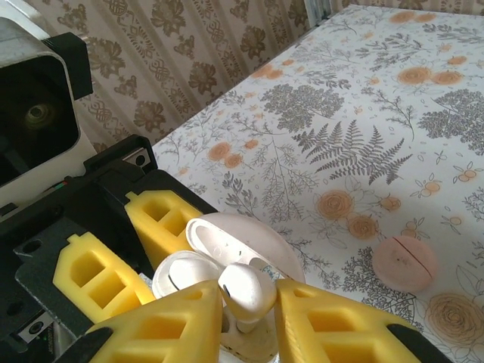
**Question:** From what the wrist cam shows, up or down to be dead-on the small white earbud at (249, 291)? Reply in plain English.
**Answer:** Going by the hand-eye camera, the hand must shift toward the small white earbud at (249, 291) up.

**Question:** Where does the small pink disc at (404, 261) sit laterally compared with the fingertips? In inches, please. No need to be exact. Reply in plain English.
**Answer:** For the fingers to line up with the small pink disc at (404, 261), the hand should shift 5 inches to the right.

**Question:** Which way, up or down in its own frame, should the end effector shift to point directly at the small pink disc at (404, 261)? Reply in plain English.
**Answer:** To aim directly at the small pink disc at (404, 261), the end effector must shift, in its own frame, down.

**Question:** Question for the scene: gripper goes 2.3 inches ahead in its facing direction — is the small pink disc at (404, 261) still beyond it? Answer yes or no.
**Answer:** yes

